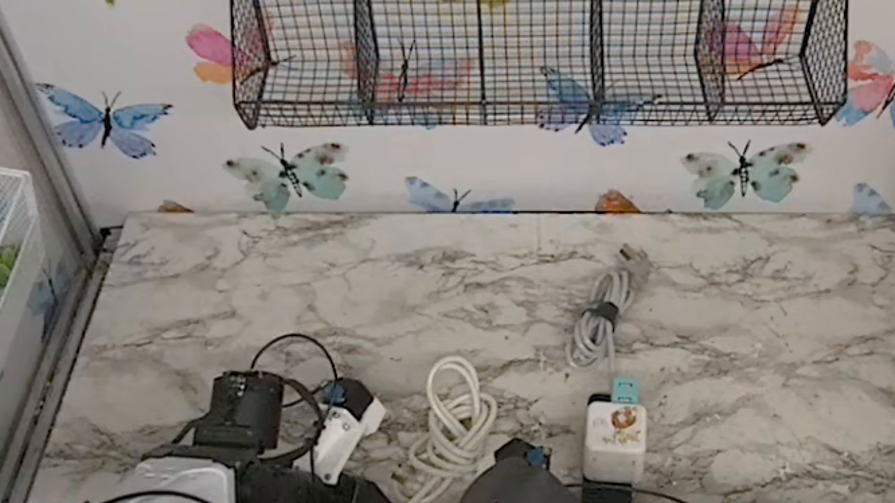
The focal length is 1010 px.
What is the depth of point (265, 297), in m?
1.172
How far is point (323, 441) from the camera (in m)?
0.866
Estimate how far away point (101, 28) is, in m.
1.047
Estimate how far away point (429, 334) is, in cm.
113.6
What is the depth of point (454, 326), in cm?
114.5
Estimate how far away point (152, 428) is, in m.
1.061
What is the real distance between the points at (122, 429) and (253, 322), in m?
0.184
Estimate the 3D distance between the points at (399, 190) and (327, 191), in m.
0.090
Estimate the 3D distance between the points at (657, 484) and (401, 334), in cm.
33.3
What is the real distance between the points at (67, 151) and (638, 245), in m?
0.675
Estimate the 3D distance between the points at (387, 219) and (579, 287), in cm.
26.1
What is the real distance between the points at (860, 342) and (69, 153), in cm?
92.9
